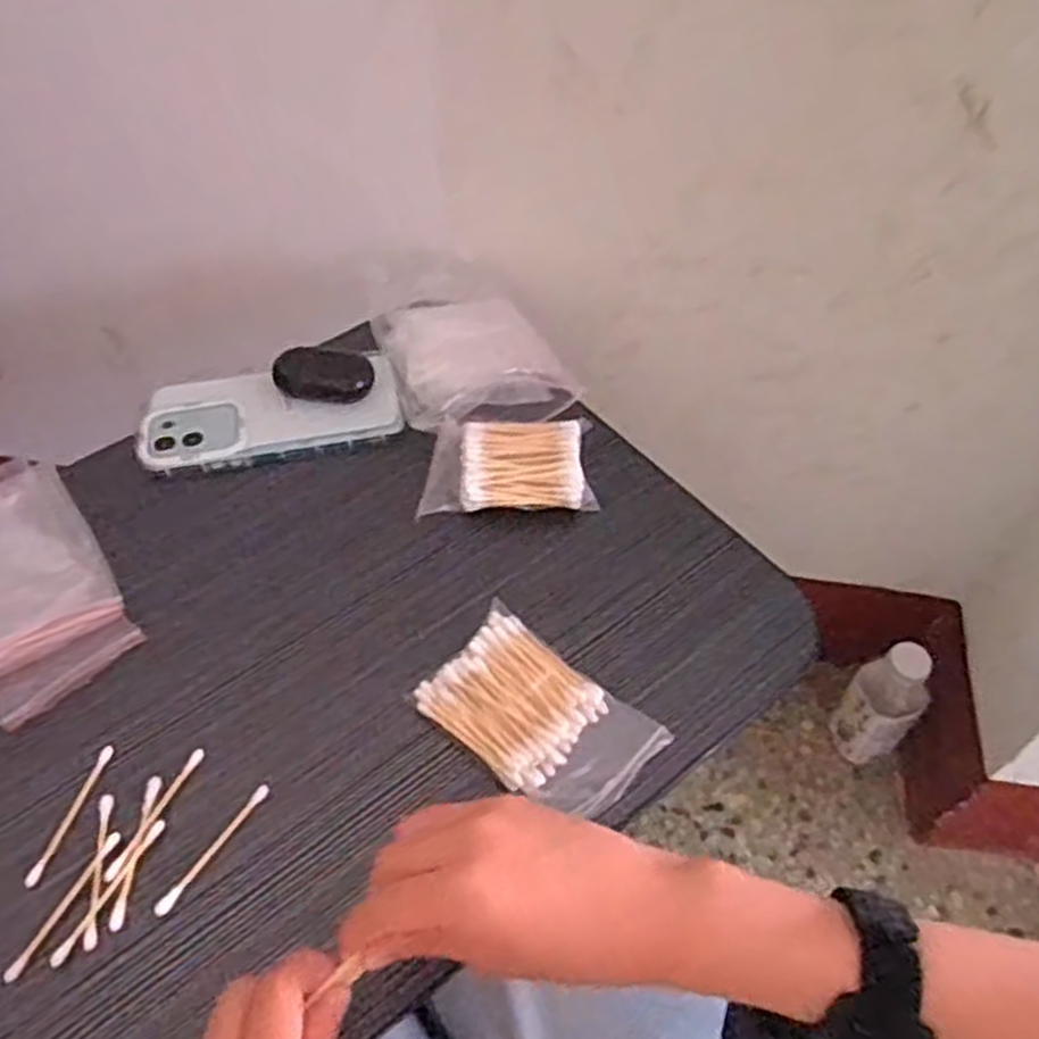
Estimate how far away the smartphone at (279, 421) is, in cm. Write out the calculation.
Opposite edges: (136, 436), (398, 396)
True size parallel to the image plane ≈ 17.2 cm
Size in the image = √((398 - 136)² + (436 - 396)²) = 265 px
Focal length ≈ 900 px
Distance = focal length · true size / size in the image = 900 · 17.2 / 265 = 58.4 cm
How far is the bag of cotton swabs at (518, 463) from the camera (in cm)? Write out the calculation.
Opposite edges: (416, 511), (598, 504)
True size parallel to the image plane ≈ 11.2 cm
Size in the image = √((598 - 416)² + (511 - 504)²) = 182 px
Distance = focal length · true size / size in the image = 900 · 11.2 / 182 = 55.4 cm
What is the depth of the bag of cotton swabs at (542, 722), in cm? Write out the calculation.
Opposite edges: (451, 658), (626, 791)
True size parallel to the image plane ≈ 11.3 cm
Size in the image = √((626 - 451)² + (791 - 658)²) = 220 px
Distance = focal length · true size / size in the image = 900 · 11.3 / 220 = 46.2 cm
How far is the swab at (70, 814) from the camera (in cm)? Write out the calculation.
Opposite edges: (112, 746), (26, 888)
True size parallel to the image plane ≈ 8.0 cm
Size in the image = √((112 - 26)² + (888 - 746)²) = 166 px
Distance = focal length · true size / size in the image = 900 · 8.0 / 166 = 43.4 cm
